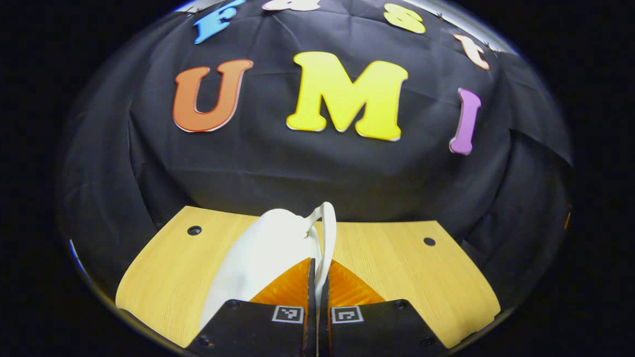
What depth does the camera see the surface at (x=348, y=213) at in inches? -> approx. 21.4in
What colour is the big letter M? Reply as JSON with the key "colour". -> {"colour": "yellow"}
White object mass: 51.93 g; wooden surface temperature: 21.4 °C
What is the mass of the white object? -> 51.93 g
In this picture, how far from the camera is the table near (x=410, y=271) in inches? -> approx. 15.1in
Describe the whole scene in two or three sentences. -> A gripper with orange fingers and black-and-white square markers reaches in from the bottom of a wide, rounded view. Between and behind its fingers is a smooth white object with a handle-like loop, resting on a pale wooden surface. Colourful letters are fixed to a dark, creased cloth in the background.
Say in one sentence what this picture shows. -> A fisheye view from a gripper shows its jaws at a white object on a wooden surface, with colourful letters on a dark cloth behind.
